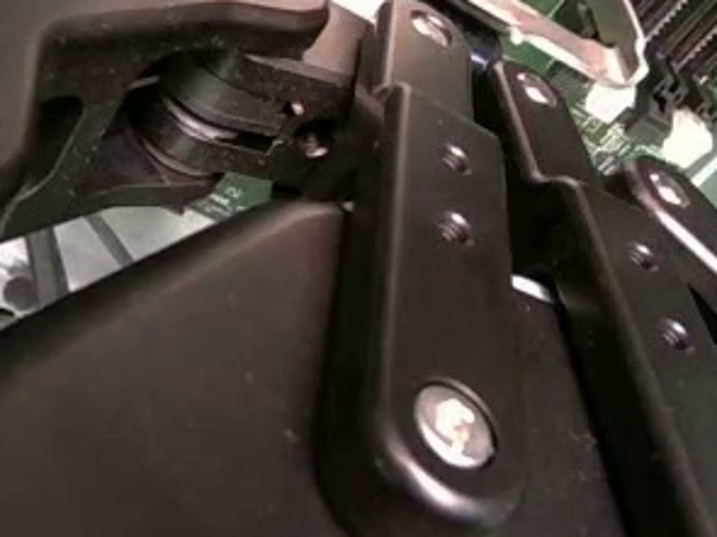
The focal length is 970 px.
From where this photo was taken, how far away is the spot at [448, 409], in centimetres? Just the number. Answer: 7.3
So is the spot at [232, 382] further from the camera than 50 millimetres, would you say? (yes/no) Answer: yes
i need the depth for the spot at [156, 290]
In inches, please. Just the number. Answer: 3.0
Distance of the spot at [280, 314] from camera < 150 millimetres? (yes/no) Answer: yes
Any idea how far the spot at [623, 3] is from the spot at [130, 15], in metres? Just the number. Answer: 0.112
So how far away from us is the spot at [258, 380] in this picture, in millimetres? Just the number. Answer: 75
